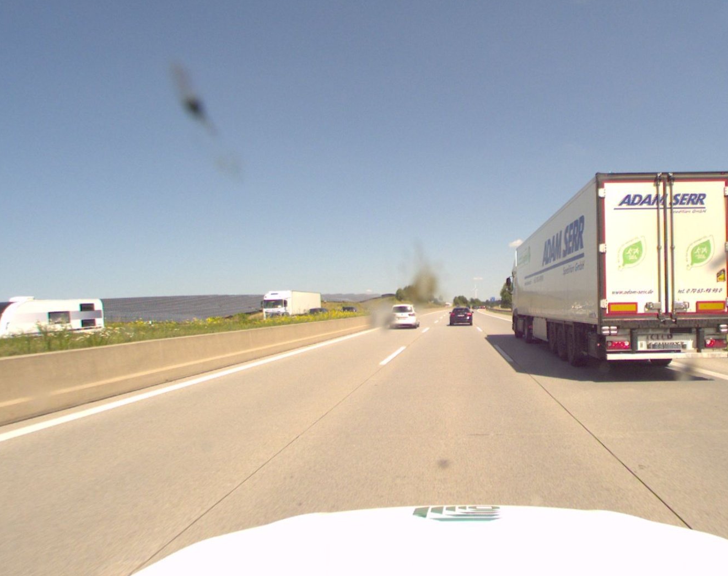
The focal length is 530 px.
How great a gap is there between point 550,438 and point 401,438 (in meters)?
1.70

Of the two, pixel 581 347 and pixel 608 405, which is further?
pixel 581 347

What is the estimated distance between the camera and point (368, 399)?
8.88m

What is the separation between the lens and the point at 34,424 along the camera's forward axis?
817 cm

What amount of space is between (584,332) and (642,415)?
14.7 ft

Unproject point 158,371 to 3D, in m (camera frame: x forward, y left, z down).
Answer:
(11.97, 4.14, 1.74)

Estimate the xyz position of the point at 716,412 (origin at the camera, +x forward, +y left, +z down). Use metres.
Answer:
(6.59, -4.82, 1.67)

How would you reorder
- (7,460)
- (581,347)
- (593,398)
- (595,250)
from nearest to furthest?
(7,460) < (593,398) < (595,250) < (581,347)

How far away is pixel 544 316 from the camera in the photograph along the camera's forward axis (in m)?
16.0

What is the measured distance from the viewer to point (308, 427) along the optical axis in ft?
22.6

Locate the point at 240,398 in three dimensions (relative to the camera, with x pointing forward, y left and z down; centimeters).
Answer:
(964, 204, 189)

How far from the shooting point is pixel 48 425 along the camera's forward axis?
26.2ft

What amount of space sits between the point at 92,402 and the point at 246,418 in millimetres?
3542

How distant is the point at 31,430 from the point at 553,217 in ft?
39.7

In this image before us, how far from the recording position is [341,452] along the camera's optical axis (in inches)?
226

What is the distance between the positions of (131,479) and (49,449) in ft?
6.40

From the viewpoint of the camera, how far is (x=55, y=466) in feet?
19.2

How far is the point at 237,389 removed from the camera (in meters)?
10.5

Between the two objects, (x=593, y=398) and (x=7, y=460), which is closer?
(x=7, y=460)

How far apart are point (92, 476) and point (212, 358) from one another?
920 cm

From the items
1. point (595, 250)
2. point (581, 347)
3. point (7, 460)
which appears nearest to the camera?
point (7, 460)

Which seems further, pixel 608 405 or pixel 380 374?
pixel 380 374

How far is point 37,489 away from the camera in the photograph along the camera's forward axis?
5.10 metres
